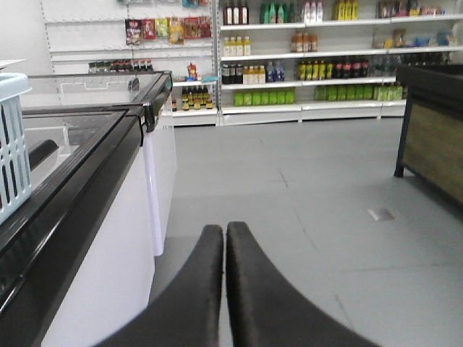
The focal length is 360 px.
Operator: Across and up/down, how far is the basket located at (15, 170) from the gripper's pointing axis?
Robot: 236 mm to the left; 96 mm down
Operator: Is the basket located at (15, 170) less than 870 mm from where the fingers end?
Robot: Yep
